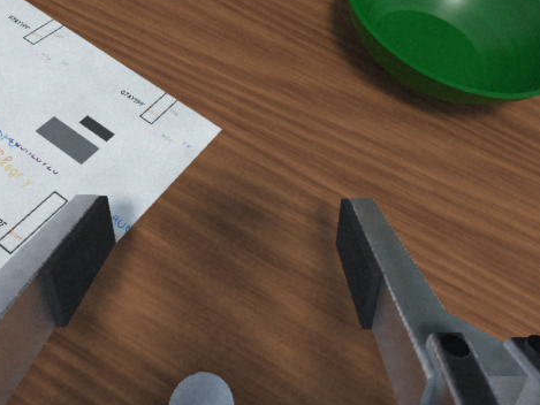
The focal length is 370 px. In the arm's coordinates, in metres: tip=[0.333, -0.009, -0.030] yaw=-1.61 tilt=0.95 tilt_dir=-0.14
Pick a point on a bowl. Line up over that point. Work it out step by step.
Bowl: at (455, 21)
Going straight down, the gripper lands at: (219, 249)
Error right in the picture: about 0.141 m
Error up in the picture: about 0.157 m
Picture right, in the arm's axes = (cos(yaw), sin(yaw)) = (cos(-1.61), sin(-1.61)) = (-0.039, -0.999)
Picture up, in the arm's axes = (-sin(yaw), cos(yaw)) = (0.999, -0.039)
Move = error right * picture right + error up * picture up = 0.141 * (-0.039, -0.999) + 0.157 * (0.999, -0.039) = (0.151, -0.147) m
Target = tip + move = (0.333, -0.009) + (0.151, -0.147) = (0.484, -0.156) m
Distance to move = sqrt(0.151^2 + (-0.147)^2) = 0.211 m
Already lined up (within 0.02 m)? 0.211 >= 0.02, so no
